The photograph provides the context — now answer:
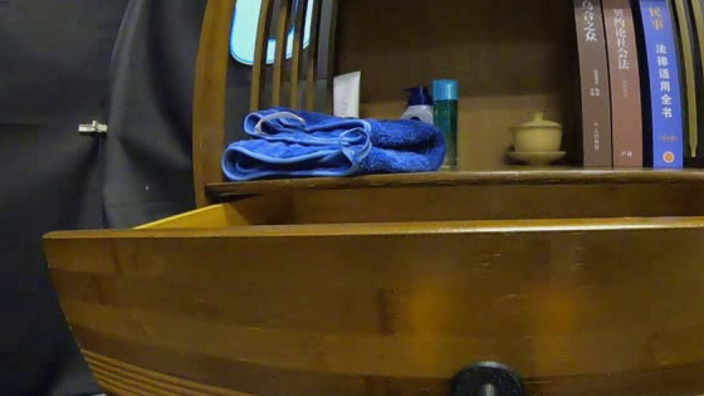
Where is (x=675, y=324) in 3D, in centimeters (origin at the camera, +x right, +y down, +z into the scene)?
(11.4, 5.3, 10.8)

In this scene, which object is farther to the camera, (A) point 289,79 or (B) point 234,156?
(A) point 289,79

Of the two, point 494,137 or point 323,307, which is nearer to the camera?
point 323,307

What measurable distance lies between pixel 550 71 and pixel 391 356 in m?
0.596

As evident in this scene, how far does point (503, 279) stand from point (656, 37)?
45.7 cm

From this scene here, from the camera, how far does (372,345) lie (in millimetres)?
147

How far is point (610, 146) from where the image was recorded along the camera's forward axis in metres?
0.409

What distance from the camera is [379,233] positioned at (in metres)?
0.142

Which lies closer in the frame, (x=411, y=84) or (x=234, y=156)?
(x=234, y=156)

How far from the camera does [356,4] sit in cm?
67.6

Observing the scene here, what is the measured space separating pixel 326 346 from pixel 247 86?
1.042 m

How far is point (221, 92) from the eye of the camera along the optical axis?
400mm

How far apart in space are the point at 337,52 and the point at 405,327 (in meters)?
0.646

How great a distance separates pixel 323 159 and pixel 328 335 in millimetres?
214

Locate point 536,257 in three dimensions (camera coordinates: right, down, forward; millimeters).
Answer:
(60, 22, 125)

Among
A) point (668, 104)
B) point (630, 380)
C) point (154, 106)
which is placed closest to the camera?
point (630, 380)

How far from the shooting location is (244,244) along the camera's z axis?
160 mm

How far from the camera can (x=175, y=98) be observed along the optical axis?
1164mm

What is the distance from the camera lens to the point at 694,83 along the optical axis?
0.349m

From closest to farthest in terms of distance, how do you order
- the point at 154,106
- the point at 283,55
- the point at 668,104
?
1. the point at 668,104
2. the point at 283,55
3. the point at 154,106

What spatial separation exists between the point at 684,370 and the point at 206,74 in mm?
443

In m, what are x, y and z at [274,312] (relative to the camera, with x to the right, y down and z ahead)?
(-0.033, 0.050, 0.159)

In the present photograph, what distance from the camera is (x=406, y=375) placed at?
143 millimetres
